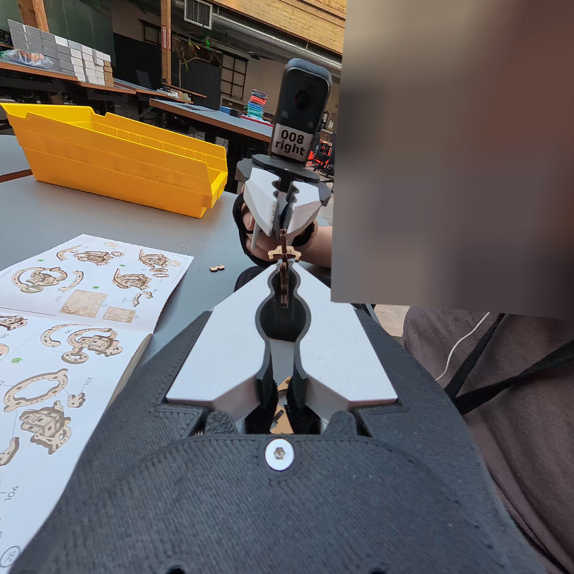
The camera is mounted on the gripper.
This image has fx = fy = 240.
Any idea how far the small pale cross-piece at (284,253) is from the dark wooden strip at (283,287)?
1.0 inches.
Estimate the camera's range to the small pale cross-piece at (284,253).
5.5 inches.
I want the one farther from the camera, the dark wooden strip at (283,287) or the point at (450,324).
The point at (450,324).
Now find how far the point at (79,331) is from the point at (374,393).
9.0 inches.
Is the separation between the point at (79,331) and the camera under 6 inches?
No.
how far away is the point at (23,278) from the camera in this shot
8.6 inches.
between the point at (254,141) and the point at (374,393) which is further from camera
The point at (254,141).
